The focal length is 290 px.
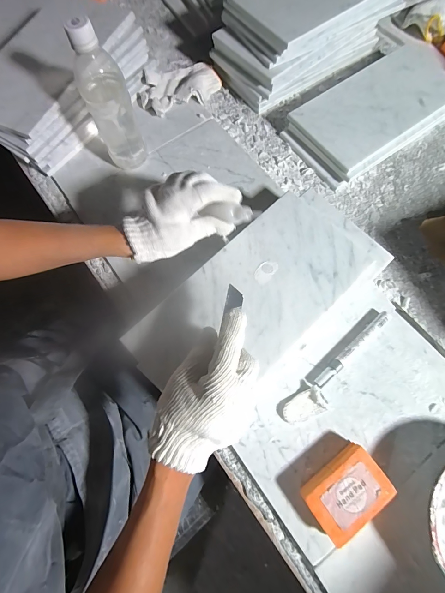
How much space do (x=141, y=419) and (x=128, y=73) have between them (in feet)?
1.991

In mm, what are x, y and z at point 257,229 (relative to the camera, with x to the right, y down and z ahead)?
(47, -92, 389)

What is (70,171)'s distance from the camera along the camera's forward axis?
49.5 centimetres

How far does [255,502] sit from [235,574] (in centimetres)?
97.3

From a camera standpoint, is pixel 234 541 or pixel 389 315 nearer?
pixel 389 315

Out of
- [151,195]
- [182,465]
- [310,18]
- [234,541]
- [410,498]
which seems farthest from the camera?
[234,541]

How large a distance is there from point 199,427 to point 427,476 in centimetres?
31.7

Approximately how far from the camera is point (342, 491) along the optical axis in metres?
0.346

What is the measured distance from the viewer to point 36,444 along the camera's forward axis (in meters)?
0.247

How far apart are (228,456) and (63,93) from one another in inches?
23.00

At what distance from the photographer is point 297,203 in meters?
0.405

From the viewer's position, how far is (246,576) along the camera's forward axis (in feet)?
3.470

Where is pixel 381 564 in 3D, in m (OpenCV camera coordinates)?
(0.183, 0.307, 0.356)

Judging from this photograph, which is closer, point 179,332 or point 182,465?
point 182,465

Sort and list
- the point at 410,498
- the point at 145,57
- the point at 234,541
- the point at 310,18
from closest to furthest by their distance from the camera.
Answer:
the point at 410,498
the point at 310,18
the point at 145,57
the point at 234,541

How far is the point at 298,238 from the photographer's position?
0.388 m

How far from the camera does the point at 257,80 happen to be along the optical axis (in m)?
0.500

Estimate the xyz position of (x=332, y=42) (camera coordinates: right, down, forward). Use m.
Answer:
(0.201, -0.466, 0.510)

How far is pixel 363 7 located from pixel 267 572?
1.557 m

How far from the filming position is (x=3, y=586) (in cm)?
16.9

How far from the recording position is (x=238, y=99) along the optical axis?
55.3 centimetres

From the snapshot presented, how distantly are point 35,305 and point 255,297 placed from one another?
0.482m

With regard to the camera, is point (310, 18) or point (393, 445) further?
point (310, 18)
